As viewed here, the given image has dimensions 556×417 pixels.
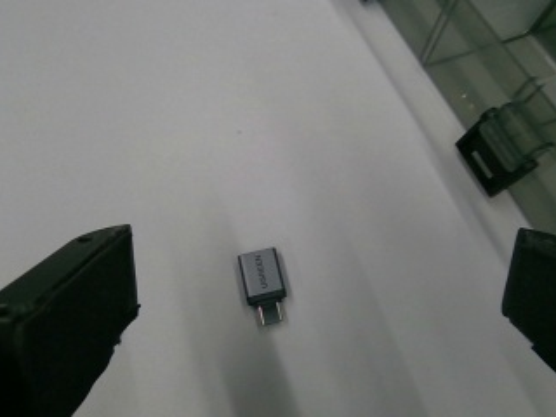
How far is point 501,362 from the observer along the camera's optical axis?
131 millimetres

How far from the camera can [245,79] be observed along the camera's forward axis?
17.8cm

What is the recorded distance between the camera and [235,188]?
0.514 feet

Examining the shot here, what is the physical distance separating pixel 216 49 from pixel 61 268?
14.8cm

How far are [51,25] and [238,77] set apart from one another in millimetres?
103

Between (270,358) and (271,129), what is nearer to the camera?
(270,358)

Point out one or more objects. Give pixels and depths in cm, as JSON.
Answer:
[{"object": "small grey USB adapter", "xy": [261, 282], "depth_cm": 13.6}]

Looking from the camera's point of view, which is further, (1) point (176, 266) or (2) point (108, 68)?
(2) point (108, 68)

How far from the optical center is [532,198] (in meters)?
0.14

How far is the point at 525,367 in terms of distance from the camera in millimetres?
130

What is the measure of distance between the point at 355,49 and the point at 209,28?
74mm

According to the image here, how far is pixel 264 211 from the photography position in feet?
0.50

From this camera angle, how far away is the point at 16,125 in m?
0.17

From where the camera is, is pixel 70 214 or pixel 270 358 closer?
pixel 270 358

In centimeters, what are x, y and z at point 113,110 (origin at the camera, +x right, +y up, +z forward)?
(-7.5, 4.5, 17.2)

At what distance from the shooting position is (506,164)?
13.7 cm

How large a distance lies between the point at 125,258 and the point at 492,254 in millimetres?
133

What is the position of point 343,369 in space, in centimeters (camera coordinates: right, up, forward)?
(2.3, -5.6, 13.1)
